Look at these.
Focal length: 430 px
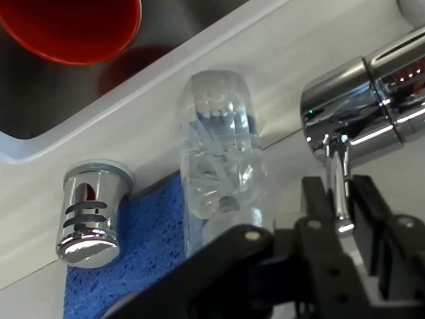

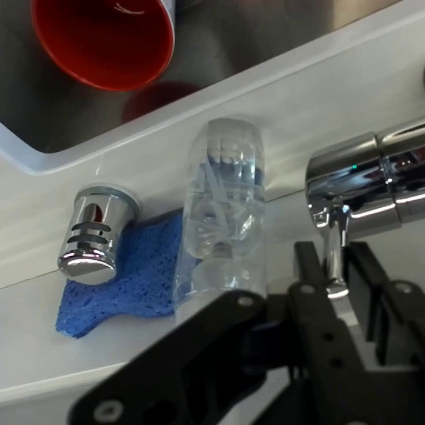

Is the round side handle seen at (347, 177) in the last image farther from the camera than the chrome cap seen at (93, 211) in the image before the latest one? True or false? false
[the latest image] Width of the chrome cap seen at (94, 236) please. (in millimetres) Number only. 36
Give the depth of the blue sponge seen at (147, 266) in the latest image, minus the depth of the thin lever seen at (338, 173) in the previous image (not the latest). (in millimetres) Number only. 116
